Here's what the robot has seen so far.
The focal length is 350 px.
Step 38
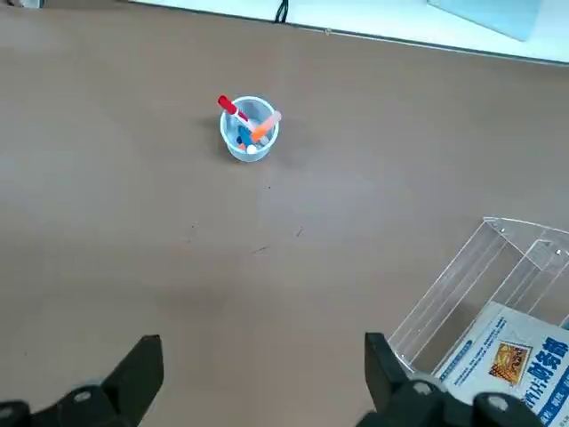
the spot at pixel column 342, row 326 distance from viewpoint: 64.0 centimetres.
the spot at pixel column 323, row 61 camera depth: 64.3 centimetres.
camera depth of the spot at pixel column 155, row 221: 61.5 centimetres.
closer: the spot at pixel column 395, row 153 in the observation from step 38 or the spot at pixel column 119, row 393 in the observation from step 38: The spot at pixel column 119, row 393 in the observation from step 38.
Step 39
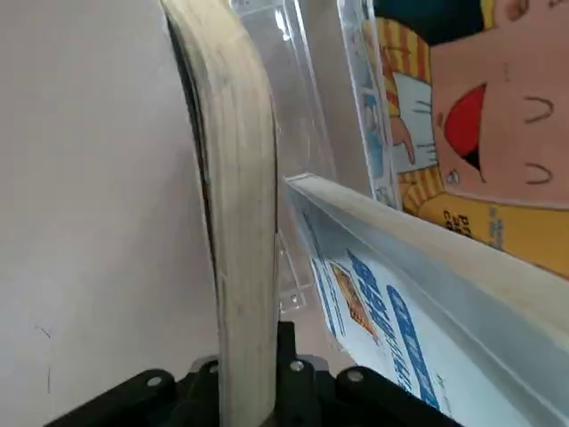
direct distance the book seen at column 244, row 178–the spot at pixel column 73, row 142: 33.3 centimetres.
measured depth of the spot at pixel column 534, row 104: 10.3 centimetres.
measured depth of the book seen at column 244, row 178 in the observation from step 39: 7.0 centimetres.
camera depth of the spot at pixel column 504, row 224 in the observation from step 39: 12.9 centimetres.
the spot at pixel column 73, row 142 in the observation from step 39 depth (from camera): 33.1 centimetres.
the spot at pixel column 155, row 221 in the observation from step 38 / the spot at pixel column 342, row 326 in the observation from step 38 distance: 39.4 centimetres.
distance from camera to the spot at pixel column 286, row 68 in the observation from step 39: 33.6 centimetres.
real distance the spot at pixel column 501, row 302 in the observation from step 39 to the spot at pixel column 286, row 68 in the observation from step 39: 29.4 centimetres.
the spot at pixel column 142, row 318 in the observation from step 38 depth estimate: 61.1 centimetres.
